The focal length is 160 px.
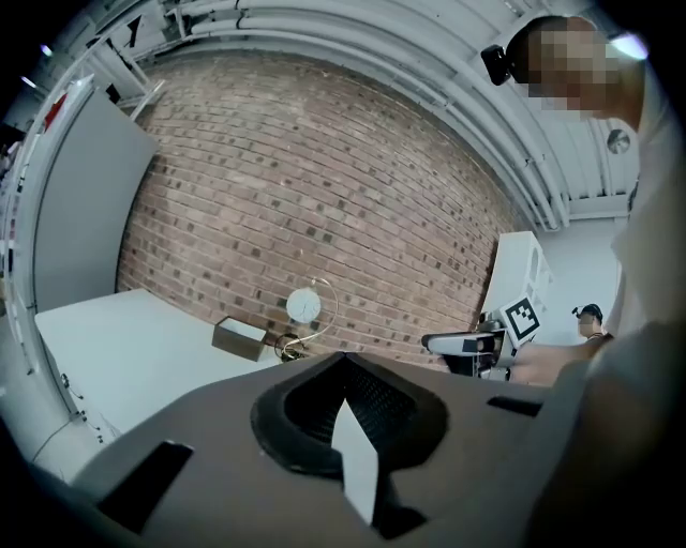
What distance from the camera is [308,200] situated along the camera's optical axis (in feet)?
2.281

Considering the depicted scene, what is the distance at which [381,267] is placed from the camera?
80.1 centimetres

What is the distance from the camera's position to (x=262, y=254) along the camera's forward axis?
0.670 meters

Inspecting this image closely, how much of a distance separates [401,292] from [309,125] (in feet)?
3.336

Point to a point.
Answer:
[345,414]

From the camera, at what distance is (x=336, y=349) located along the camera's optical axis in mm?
784

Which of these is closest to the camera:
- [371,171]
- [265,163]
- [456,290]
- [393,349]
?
[265,163]

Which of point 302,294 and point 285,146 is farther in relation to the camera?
point 285,146

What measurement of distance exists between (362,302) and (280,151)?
2.790 ft

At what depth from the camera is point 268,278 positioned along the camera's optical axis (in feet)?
2.247

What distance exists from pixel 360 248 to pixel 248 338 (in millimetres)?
621

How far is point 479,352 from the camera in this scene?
191mm

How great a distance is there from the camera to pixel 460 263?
3.063ft

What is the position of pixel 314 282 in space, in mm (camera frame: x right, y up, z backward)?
(-135, -40, -733)

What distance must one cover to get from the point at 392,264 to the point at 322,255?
1.196 feet

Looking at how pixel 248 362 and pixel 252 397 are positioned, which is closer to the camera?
pixel 252 397

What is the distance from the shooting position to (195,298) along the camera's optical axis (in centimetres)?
60.5

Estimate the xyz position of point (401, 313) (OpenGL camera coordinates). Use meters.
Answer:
(0.317, -0.220, -0.852)
